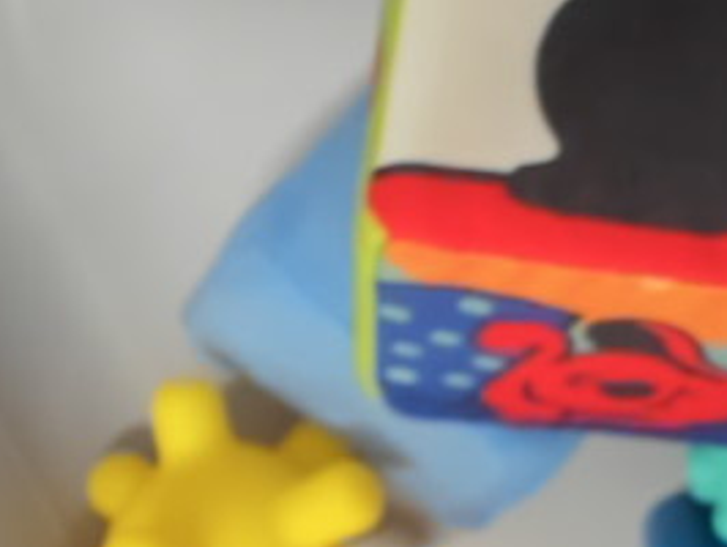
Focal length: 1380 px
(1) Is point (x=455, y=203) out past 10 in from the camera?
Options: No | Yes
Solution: No
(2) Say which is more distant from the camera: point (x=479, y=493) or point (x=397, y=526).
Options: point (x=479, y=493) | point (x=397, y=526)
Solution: point (x=397, y=526)
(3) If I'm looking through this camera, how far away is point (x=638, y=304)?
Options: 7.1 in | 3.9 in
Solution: 7.1 in
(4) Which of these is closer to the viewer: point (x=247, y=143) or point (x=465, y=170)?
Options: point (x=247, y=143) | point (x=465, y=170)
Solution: point (x=465, y=170)
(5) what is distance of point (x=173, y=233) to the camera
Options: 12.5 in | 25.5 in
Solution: 12.5 in
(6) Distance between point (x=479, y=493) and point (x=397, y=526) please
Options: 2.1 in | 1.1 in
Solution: 2.1 in
